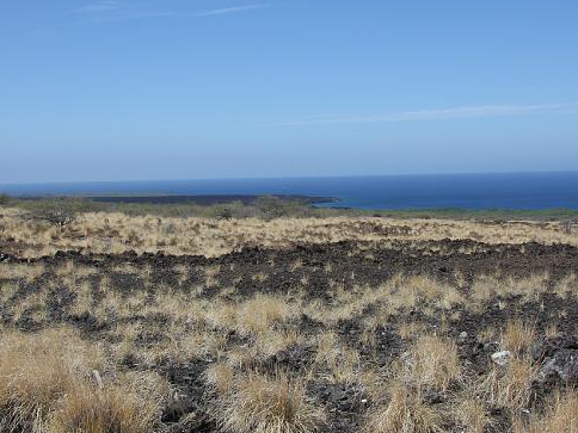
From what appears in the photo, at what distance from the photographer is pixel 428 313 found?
12120 millimetres

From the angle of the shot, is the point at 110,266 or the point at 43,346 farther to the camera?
the point at 110,266

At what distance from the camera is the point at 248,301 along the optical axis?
13.1 metres

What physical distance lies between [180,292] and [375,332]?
594 cm

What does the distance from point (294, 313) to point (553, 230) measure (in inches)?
1314

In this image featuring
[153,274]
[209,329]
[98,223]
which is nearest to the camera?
[209,329]

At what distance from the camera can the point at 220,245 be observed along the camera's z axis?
27.3 meters

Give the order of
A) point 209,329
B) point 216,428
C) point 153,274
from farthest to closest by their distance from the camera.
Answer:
point 153,274 > point 209,329 > point 216,428

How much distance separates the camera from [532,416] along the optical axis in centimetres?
561

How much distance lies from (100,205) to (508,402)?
1928 inches

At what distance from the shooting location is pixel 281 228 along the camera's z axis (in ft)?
121

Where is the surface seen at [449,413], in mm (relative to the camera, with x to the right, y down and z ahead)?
(1614, 1988, 6070)

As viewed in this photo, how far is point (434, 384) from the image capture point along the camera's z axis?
6.87m

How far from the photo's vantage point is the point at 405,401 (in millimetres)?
5964

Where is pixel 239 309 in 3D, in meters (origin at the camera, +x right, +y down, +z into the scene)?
(-1.02, 1.90, 11.92)

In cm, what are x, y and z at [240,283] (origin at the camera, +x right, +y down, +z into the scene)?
(-135, 186, 1620)

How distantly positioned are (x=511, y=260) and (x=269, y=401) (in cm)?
1806

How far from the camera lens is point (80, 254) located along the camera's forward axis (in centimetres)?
2184

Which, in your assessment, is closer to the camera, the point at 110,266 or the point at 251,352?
the point at 251,352

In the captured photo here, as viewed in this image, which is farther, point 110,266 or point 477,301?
point 110,266

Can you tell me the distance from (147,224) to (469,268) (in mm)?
22273

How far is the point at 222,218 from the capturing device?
45.4m

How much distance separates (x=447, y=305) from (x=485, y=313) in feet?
3.18
